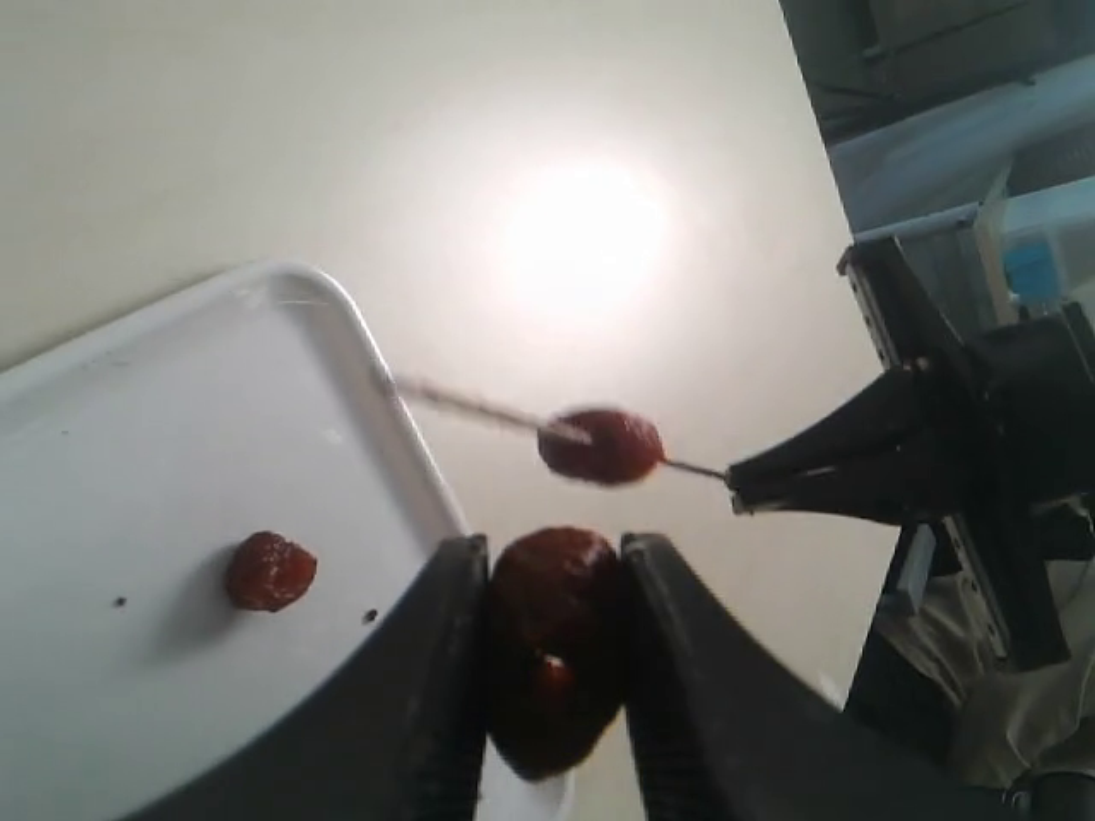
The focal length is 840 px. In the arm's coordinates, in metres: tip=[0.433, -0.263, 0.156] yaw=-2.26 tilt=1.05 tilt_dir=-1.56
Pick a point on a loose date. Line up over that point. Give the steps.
Loose date: pixel (272, 572)
Where the gripper would land: (25, 582)
Gap right in the picture ≈ 0.060 m
Gap up in the picture ≈ 0.003 m
Picture right, in the arm's axes = (cos(yaw), sin(yaw)) = (cos(-2.26), sin(-2.26)) = (-0.636, -0.772)
Picture up, in the arm's axes = (-sin(yaw), cos(yaw)) = (0.772, -0.636)
Move = gap right · picture right + gap up · picture up = 0.060 · (-0.636, -0.772) + 0.003 · (0.772, -0.636) = (-0.036, -0.048) m
Goal = tip + move = (0.433, -0.263) + (-0.036, -0.048) = (0.397, -0.311) m
Length of the move = √((-0.036)² + (-0.048)²) = 0.060 m
Lined up before the move (within 0.02 m)? 0.060 ≥ 0.02, so no
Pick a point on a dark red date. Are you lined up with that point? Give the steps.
Dark red date: pixel (551, 643)
Where the gripper would land: (25, 582)
Gap right in the picture ≈ -0.017 m (measured in the arm's xy plane; from this camera angle, the point appears right of the landing spot)
Gap up in the picture ≈ -0.005 m
Picture right, in the arm's axes = (cos(yaw), sin(yaw)) = (cos(-2.26), sin(-2.26)) = (-0.636, -0.772)
Picture up, in the arm's axes = (-sin(yaw), cos(yaw)) = (0.772, -0.636)
Move = gap right · picture right + gap up · picture up = -0.017 · (-0.636, -0.772) + (-0.005) · (0.772, -0.636) = (0.007, 0.016) m
Goal = tip + move = (0.433, -0.263) + (0.007, 0.016) = (0.440, -0.247) m
Length of the move = √(0.007² + 0.016²) = 0.017 m
Lined up (within 0.02 m)? 0.017 < 0.02, so yes
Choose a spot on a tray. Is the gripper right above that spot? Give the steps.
Tray: pixel (171, 443)
Where the gripper would land: (25, 582)
Gap right in the picture ≈ 0.035 m
Gap up in the picture ≈ 0.041 m
Picture right, in the arm's axes = (cos(yaw), sin(yaw)) = (cos(-2.26), sin(-2.26)) = (-0.636, -0.772)
Picture up, in the arm's axes = (-sin(yaw), cos(yaw)) = (0.772, -0.636)
Move = gap right · picture right + gap up · picture up = 0.035 · (-0.636, -0.772) + 0.041 · (0.772, -0.636) = (0.009, -0.053) m
Goal = tip + move = (0.433, -0.263) + (0.009, -0.053) = (0.442, -0.316) m
Length of the move = √(0.009² + (-0.053)²) = 0.054 m
Lined up (within 0.02 m)? 0.054 ≥ 0.02, so no
